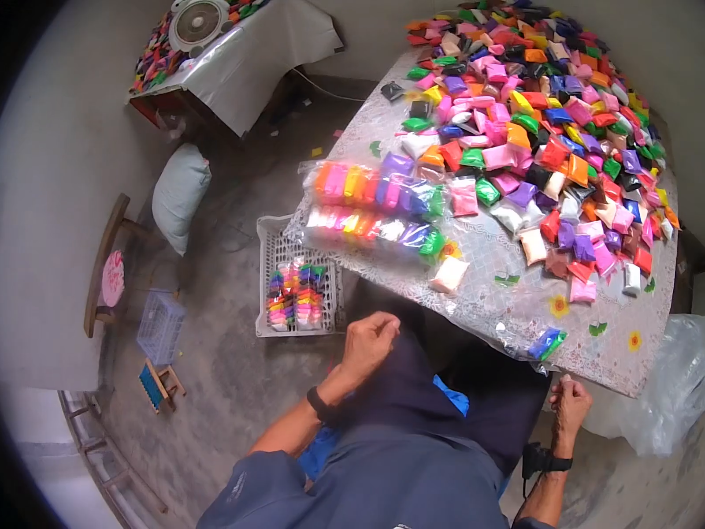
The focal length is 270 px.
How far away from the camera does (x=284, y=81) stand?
4.316 ft

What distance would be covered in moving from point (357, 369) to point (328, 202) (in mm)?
314

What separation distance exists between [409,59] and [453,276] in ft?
2.098

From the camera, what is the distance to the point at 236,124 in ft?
3.324

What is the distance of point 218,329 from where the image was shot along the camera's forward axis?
4.058 feet

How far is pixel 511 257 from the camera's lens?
44.5 centimetres

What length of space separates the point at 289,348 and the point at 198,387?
2.232 ft

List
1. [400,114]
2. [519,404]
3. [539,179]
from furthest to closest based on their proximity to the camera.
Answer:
[400,114], [519,404], [539,179]

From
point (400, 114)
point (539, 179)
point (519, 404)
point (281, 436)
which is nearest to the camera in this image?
point (281, 436)

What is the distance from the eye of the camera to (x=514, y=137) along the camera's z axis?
398mm

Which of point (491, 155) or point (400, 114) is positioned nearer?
point (491, 155)

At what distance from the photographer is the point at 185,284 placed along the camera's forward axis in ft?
4.648

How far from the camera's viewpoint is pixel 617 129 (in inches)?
12.46

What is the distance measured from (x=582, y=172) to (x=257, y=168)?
1538 mm

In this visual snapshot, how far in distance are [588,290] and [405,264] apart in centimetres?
37.0

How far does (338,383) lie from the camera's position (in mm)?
392

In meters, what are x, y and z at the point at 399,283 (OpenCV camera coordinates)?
(0.086, 0.036, 0.496)

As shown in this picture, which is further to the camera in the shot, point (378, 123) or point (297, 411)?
point (378, 123)

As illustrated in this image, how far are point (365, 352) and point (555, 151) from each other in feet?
1.673

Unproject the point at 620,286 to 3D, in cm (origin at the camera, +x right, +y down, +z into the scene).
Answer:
(55.1, 4.6, 35.5)

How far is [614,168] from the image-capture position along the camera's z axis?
1.176 feet

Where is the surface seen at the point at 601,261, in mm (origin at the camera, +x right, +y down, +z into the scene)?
(490, -6, 371)

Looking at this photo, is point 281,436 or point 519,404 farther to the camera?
point 519,404
